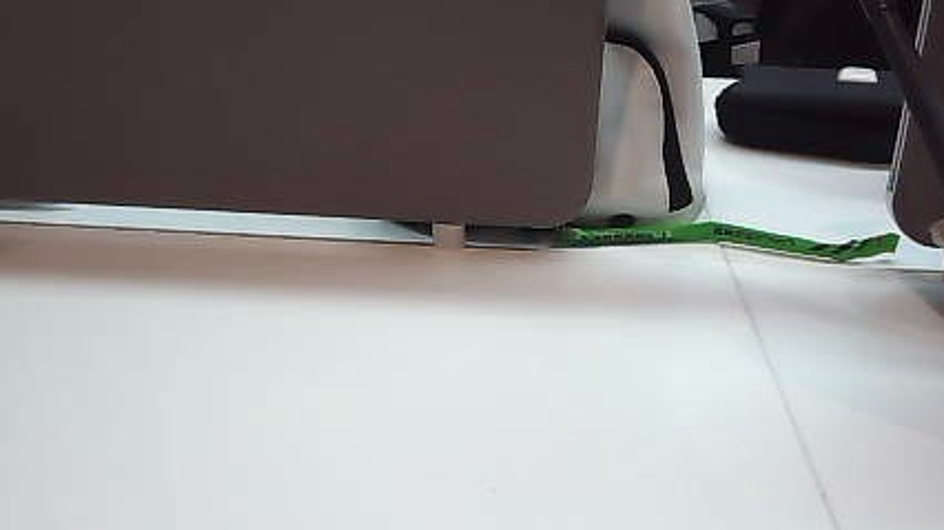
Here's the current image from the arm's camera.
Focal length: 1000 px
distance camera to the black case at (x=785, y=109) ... 99.6 cm
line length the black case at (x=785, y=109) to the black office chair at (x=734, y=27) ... 262.6 cm
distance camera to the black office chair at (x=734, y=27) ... 343.0 cm
